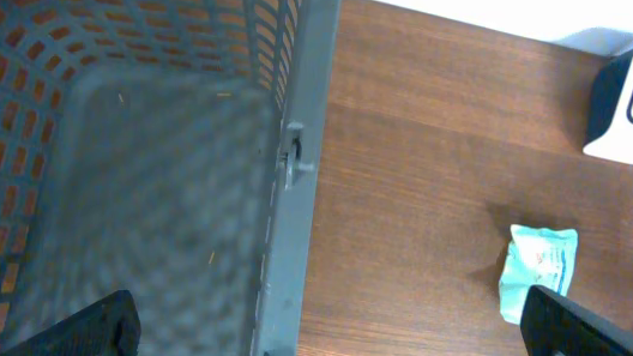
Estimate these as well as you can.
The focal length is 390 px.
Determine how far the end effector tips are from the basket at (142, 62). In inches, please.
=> I'd put it at 17.0 inches.
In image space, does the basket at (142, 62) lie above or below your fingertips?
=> The basket at (142, 62) appears above the fingertips in the picture.
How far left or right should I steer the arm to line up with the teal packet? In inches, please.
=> For the teal packet: 9.2 inches to the right.
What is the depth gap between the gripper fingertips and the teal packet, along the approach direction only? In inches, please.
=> About 11.2 inches along the axis.
